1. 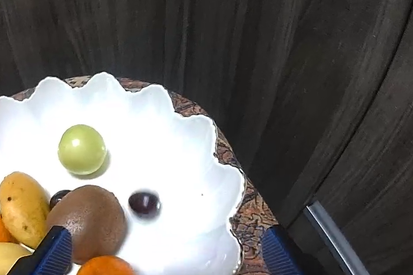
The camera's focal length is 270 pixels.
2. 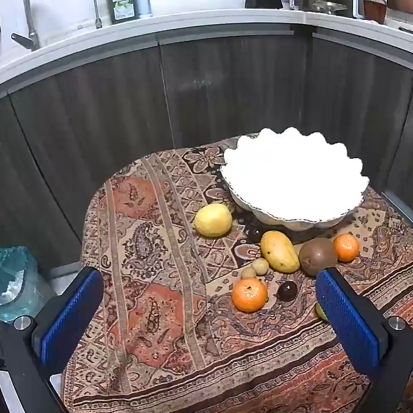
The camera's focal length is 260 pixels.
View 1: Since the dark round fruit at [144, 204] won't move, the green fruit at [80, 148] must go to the right in the image to meet it.
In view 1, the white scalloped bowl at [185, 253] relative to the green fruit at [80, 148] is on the right.
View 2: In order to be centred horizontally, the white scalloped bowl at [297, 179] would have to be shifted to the left.
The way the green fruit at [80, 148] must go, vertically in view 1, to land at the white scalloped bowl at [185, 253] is down.
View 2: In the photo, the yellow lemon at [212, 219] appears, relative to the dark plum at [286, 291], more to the left.
